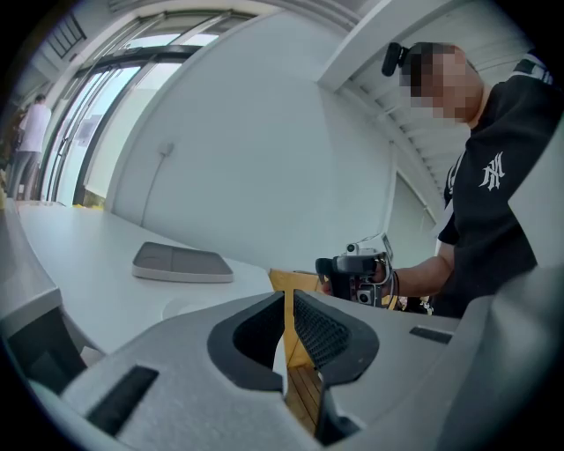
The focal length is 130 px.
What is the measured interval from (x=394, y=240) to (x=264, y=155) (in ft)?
6.512

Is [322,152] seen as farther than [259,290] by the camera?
Yes

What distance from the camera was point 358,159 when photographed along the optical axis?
1164 mm

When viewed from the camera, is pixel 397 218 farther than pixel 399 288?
Yes

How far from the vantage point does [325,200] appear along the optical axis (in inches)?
40.96

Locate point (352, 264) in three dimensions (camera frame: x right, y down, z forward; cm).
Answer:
(10.3, 6.0, 18.2)

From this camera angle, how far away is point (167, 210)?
2.233 ft

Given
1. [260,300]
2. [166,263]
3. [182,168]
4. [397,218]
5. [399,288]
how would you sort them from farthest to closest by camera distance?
[397,218], [182,168], [166,263], [399,288], [260,300]

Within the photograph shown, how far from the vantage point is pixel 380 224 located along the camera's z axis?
4.331 feet

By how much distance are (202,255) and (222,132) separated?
81.1cm

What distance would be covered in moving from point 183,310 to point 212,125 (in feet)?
3.457

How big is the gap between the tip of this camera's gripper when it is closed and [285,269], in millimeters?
890

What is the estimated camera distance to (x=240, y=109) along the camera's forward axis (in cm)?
77.8

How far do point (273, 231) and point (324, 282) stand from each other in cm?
70.5

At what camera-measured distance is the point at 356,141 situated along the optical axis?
1.154m

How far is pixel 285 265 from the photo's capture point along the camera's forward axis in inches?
37.59

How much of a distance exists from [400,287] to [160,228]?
1145mm

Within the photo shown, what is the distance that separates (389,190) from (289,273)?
157.0 centimetres

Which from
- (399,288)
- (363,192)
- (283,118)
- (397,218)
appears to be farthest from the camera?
(397,218)

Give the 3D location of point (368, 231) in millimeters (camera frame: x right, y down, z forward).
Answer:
(878, 64, 1250)

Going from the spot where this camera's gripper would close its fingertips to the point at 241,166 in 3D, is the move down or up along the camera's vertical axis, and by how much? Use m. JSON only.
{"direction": "up", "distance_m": 0.439}

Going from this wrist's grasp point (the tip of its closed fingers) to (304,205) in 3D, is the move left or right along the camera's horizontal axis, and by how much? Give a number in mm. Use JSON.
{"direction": "right", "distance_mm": 142}

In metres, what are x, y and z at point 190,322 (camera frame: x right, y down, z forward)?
(-0.049, 0.051, 0.051)

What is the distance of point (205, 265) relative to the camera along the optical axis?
43.4cm

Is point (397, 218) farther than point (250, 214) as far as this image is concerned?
Yes

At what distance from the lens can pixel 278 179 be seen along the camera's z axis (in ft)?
2.962

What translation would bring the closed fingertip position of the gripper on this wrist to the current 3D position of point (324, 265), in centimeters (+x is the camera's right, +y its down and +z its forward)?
(5.8, 1.3, 9.7)
